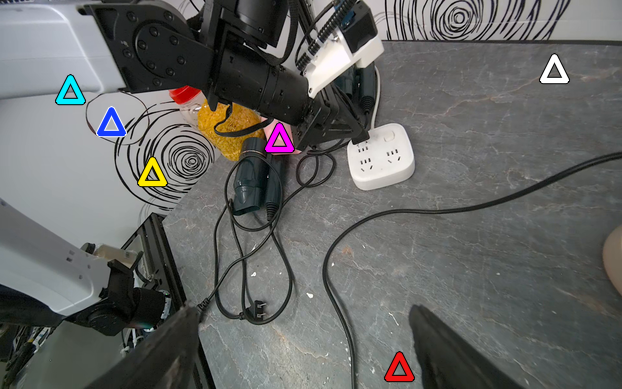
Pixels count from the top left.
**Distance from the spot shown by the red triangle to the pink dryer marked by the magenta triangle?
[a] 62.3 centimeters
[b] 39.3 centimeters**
[b] 39.3 centimeters

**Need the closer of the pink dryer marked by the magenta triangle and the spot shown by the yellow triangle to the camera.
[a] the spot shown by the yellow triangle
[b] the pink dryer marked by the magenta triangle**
[b] the pink dryer marked by the magenta triangle

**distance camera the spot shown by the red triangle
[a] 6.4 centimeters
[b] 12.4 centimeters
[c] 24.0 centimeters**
[c] 24.0 centimeters

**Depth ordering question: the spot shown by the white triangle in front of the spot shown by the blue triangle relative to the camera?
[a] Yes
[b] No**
[a] Yes

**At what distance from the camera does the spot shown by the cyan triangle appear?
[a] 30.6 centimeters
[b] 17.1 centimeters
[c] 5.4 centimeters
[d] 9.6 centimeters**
[b] 17.1 centimeters

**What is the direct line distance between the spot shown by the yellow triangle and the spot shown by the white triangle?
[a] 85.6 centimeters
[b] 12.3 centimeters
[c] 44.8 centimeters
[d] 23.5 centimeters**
[a] 85.6 centimeters

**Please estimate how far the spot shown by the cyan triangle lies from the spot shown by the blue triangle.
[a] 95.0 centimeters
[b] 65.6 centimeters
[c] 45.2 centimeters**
[c] 45.2 centimeters

